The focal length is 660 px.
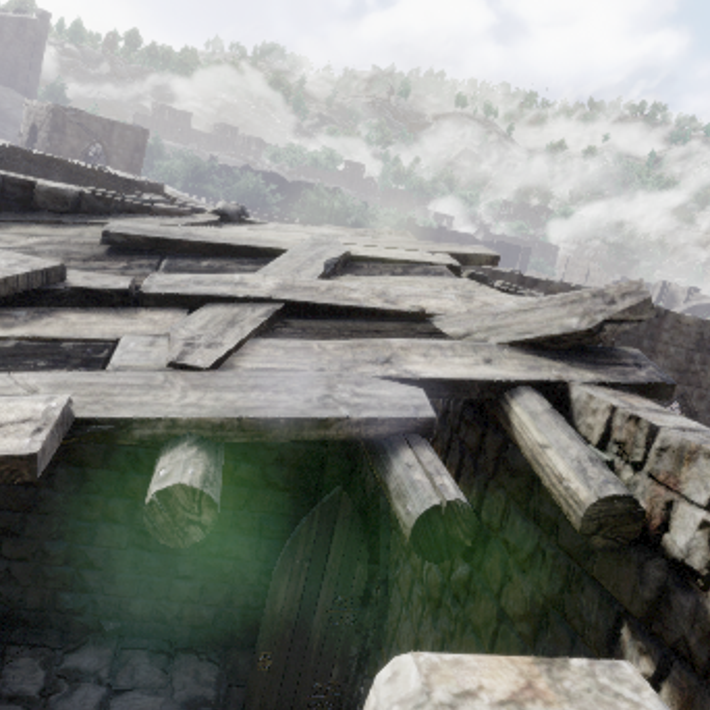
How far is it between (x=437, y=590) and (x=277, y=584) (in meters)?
3.17

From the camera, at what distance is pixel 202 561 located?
1105cm

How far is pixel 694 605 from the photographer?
388 centimetres

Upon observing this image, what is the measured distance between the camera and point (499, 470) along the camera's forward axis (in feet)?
20.0

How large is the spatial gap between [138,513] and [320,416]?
24.1 ft

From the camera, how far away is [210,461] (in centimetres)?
407

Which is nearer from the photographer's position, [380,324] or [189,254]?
[380,324]

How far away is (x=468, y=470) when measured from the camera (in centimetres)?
671

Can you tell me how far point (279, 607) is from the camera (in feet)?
31.1

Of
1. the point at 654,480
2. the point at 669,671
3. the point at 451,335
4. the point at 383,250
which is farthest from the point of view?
the point at 383,250

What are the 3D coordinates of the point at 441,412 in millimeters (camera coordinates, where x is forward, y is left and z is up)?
(7628, -974, -618)

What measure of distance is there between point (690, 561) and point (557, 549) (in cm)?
128

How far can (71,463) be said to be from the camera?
402 inches

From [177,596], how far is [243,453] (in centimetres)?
258

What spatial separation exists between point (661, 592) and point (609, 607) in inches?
20.2

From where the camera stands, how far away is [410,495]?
3.93 meters

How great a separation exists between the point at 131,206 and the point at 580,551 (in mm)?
7553

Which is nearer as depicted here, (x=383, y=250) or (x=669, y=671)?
(x=669, y=671)

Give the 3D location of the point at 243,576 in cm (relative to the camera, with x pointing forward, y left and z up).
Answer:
(1128, 183, -358)

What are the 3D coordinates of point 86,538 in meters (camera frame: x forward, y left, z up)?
(10.56, 4.17, -2.80)

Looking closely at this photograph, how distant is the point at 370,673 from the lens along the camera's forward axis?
817 centimetres

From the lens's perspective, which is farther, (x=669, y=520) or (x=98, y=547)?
(x=98, y=547)

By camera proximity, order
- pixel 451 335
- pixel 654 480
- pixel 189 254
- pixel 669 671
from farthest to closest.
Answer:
pixel 189 254, pixel 451 335, pixel 654 480, pixel 669 671
